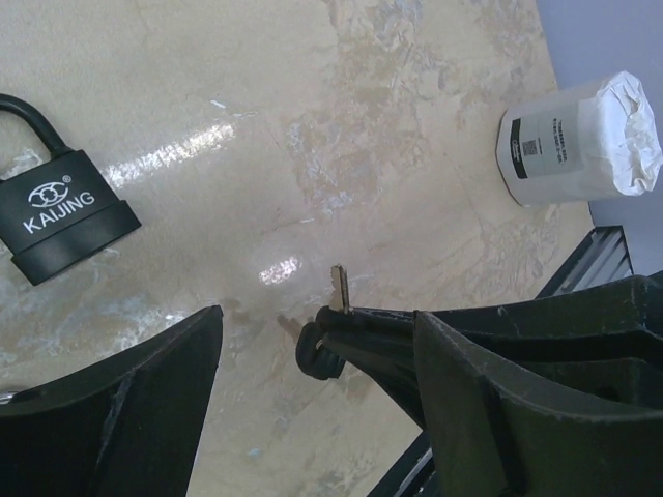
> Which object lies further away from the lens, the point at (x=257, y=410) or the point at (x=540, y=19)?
the point at (x=540, y=19)
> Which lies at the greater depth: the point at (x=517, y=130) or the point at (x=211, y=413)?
the point at (x=517, y=130)
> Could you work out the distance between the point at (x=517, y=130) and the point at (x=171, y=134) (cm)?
~32.9 cm
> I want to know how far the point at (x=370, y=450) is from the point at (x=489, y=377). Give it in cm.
~28.9 cm
